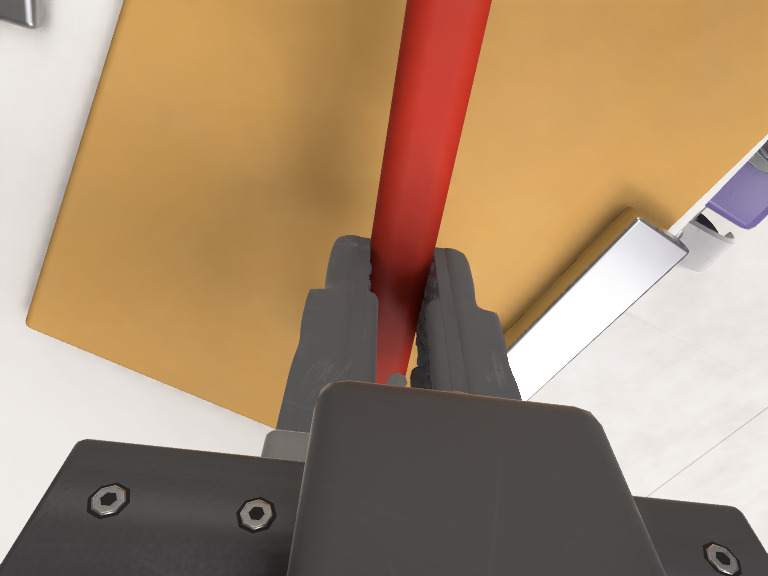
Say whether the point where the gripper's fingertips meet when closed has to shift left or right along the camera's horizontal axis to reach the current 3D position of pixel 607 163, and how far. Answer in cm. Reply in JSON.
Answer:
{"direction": "right", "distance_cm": 8.3}

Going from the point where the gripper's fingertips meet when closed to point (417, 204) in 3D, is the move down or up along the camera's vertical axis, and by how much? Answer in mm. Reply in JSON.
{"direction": "up", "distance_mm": 19}

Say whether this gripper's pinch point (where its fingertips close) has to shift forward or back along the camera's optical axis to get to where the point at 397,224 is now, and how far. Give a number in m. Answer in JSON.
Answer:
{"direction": "back", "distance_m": 0.023}

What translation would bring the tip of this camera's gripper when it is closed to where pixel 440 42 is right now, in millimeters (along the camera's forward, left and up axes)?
(-46, -9, 50)

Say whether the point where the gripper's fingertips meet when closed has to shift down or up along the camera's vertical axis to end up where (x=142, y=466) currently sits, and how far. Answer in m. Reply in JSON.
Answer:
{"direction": "down", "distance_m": 0.025}

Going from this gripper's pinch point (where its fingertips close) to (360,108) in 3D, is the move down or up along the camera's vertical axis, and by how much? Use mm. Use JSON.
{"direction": "up", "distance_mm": 64}

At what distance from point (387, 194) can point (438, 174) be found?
14 millimetres

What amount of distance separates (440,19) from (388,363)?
9.6 centimetres

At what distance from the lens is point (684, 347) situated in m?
1.350

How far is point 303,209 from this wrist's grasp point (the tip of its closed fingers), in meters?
0.073

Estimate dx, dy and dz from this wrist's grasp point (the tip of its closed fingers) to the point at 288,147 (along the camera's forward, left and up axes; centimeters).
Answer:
(4.2, 4.0, 5.2)

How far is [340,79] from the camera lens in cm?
18.6

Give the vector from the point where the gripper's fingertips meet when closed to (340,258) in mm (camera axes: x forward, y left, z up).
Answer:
(-21, 15, 6)

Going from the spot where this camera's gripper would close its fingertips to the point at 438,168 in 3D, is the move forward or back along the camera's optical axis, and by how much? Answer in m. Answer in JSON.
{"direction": "back", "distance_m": 0.030}

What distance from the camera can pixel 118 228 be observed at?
22.0cm

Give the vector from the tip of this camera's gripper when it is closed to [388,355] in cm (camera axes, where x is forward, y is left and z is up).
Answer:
(0.2, 0.2, -2.3)

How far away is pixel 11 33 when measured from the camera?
0.187 meters

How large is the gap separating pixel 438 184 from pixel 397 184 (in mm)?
10

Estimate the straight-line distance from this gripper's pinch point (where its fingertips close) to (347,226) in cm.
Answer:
6.7

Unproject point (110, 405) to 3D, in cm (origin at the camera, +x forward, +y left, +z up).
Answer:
(28.9, 15.1, -6.5)
